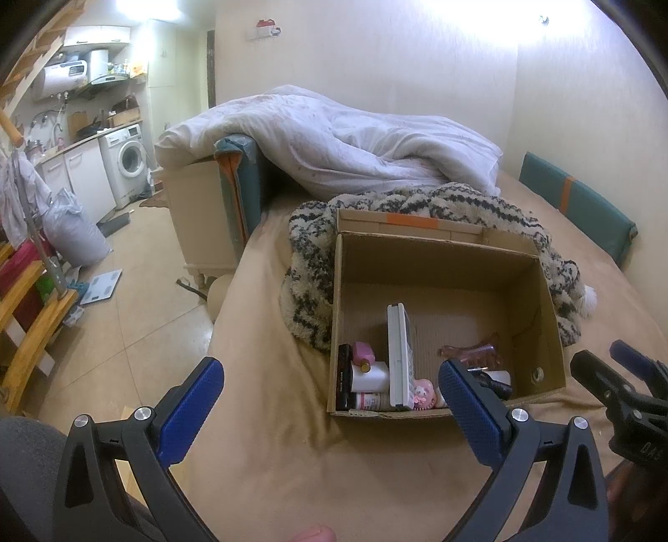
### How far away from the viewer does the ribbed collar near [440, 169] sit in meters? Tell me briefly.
The camera can't see the ribbed collar from here.

